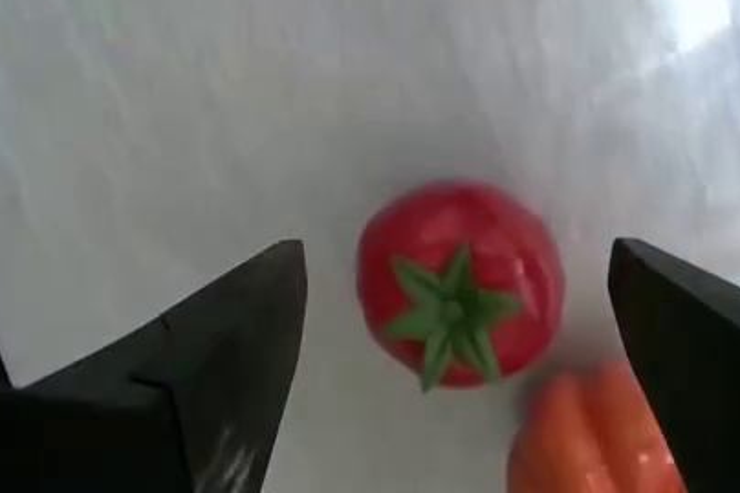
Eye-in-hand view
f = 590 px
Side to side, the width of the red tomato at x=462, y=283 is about 6.3 cm.
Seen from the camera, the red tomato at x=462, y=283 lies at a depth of 17.4 cm.
